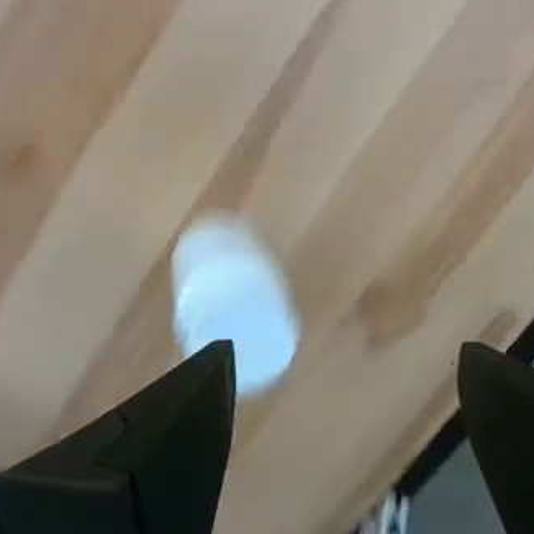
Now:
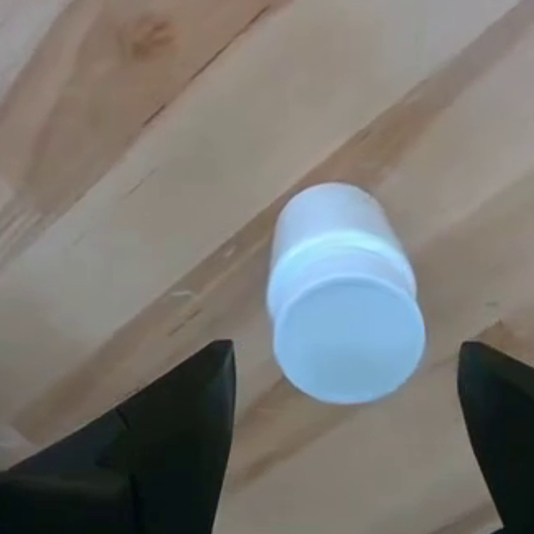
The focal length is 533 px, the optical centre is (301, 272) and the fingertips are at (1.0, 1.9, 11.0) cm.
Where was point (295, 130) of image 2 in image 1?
[163, 185]
